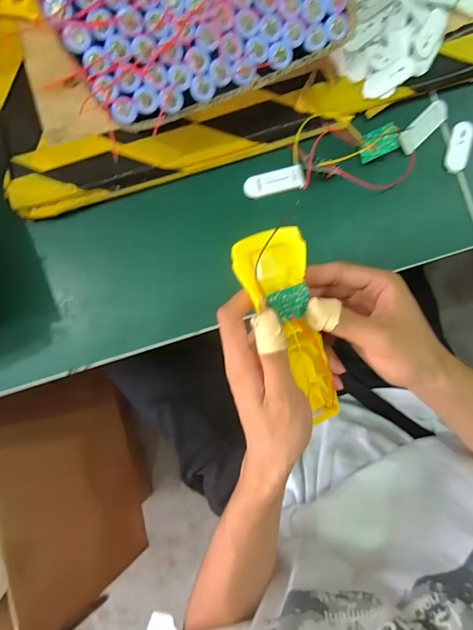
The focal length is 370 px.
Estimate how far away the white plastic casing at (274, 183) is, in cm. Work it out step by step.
Edges: (242, 189), (304, 174)
Real size ~ 6.2 cm
Size in the image = sqrt((304 - 242)**2 + (189 - 174)**2) = 64 px
Depth = focal length * real size / size in the image = 370 * 6.2 / 64 = 35.8 cm
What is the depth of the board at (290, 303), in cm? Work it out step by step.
Edges: (267, 306), (308, 292)
Real size ~ 3.1 cm
Size in the image = sqrt((308 - 267)**2 + (306 - 292)**2) = 43 px
Depth = focal length * real size / size in the image = 370 * 3.1 / 43 = 26.7 cm
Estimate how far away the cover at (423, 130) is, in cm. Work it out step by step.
Edges: (401, 147), (446, 103)
Real size ~ 6.2 cm
Size in the image = sqrt((446 - 401)**2 + (147 - 103)**2) = 63 px
Depth = focal length * real size / size in the image = 370 * 6.2 / 63 = 36.4 cm
